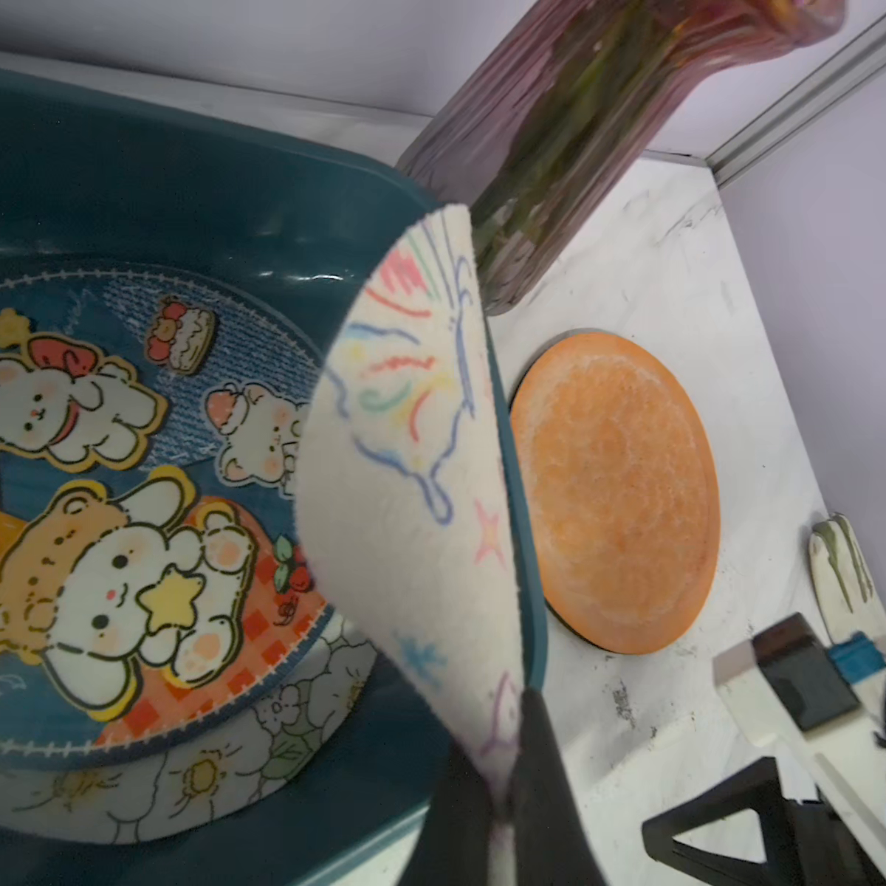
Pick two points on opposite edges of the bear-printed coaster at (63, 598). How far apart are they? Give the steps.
Actual span ≈ 17.3 cm
Opposite edges: (70, 262), (70, 768)
Span in pixels = 768 − 262 = 506 px
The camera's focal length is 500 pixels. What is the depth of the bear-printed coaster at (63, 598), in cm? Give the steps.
Distance from the camera = focal length × actual span / span in pixels = 500 × 17.3 / 506 = 17.1 cm
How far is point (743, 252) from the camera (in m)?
0.581
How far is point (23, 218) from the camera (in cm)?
18.4
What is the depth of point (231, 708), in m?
0.189
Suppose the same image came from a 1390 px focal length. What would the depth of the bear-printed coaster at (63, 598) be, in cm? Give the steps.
Distance from the camera = focal length × actual span / span in pixels = 1390 × 17.3 / 506 = 47.5 cm
